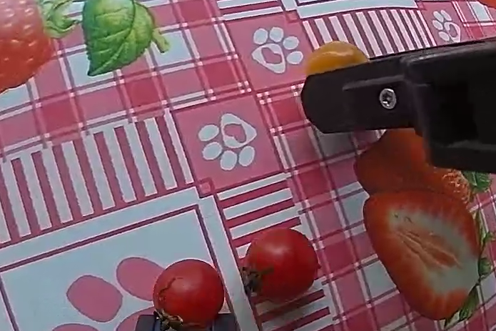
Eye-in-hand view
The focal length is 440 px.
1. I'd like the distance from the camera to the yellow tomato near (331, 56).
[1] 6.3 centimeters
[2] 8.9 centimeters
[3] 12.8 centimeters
3
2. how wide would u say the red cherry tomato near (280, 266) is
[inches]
0.9 inches
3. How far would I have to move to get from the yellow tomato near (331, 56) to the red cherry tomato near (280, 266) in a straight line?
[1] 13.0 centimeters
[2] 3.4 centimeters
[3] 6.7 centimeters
3
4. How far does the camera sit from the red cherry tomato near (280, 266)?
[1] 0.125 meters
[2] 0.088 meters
1
